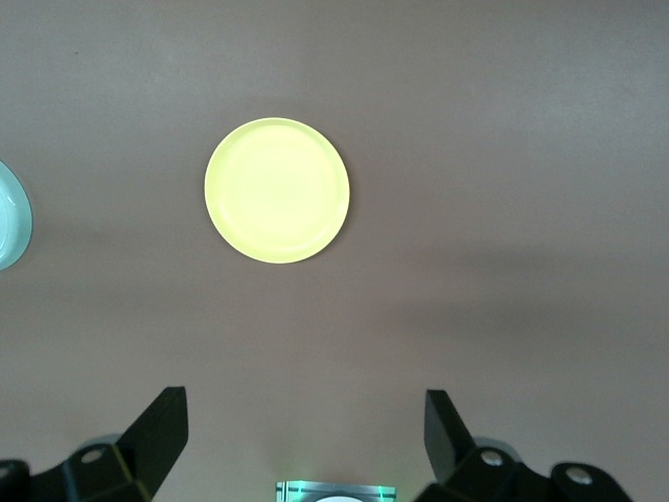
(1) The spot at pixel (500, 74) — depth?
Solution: Estimated at 49.7 centimeters.
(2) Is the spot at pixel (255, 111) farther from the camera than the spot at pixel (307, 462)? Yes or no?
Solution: no
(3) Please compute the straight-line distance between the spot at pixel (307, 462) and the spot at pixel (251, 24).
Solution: approx 62.7 centimeters
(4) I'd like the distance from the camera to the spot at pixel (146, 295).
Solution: The depth is 57.2 centimeters.
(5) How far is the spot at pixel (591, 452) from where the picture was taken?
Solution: About 61.6 centimeters from the camera.
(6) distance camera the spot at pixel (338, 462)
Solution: Looks like 63.1 centimeters.
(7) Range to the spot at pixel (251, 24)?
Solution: I'd say 48.9 centimeters.
